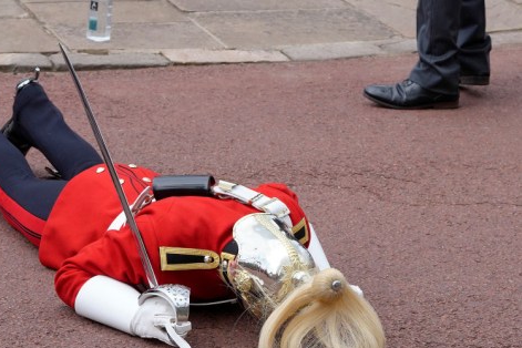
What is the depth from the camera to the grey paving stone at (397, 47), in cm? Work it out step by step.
Edge pixels: (377, 46), (416, 45)
Real span parallel to the image plane ≈ 19.7 cm
Span in the image = √((416 - 377)² + (46 - 45)²) = 39 px
Focal length ≈ 2410 px
Distance = focal length · real span / span in the image = 2410 · 19.7 / 39 = 1217.4 cm
